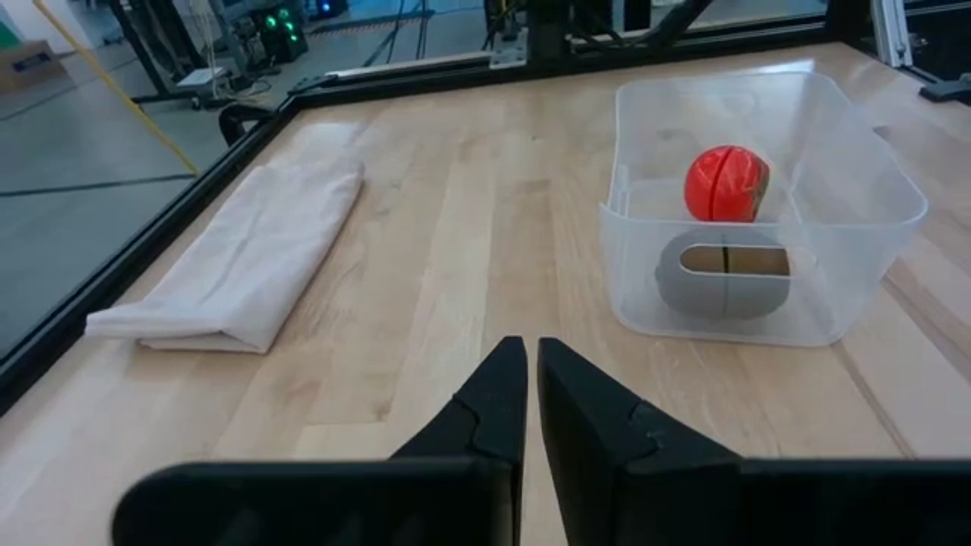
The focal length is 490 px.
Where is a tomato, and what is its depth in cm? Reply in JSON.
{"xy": [725, 184], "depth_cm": 31.1}
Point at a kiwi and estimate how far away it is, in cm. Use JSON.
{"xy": [722, 273], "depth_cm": 23.5}
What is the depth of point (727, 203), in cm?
31.2
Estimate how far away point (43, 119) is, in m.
4.11
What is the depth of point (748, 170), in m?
0.31
